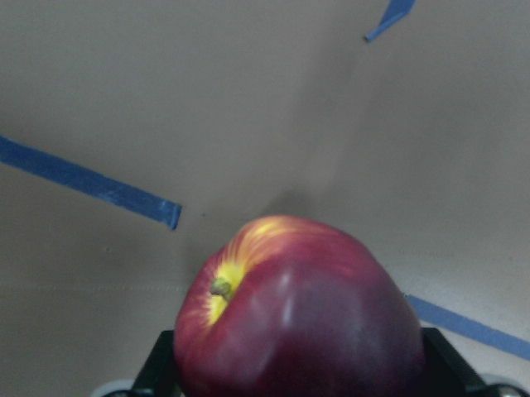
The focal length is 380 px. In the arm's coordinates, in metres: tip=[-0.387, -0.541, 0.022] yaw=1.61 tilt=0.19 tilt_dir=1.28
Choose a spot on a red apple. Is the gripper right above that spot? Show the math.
Red apple: pixel (291, 313)
Where the gripper would land: (286, 315)
Error right in the image ≈ -0.012 m
Error up in the image ≈ 0.031 m
Image right, in the arm's axes = (cos(yaw), sin(yaw)) = (cos(1.61), sin(1.61)) = (-0.039, 0.999)
Image up, in the arm's axes = (-sin(yaw), cos(yaw)) = (-0.999, -0.039)
Move = error right × image right + error up × image up = -0.012 × (-0.039, 0.999) + 0.031 × (-0.999, -0.039) = (-0.031, -0.013) m
Goal = tip + move = (-0.387, -0.541) + (-0.031, -0.013) = (-0.418, -0.554) m
Distance to move = √((-0.031)² + (-0.013)²) = 0.034 m
Lined up (within 0.02 m)? 0.034 ≥ 0.02, so no
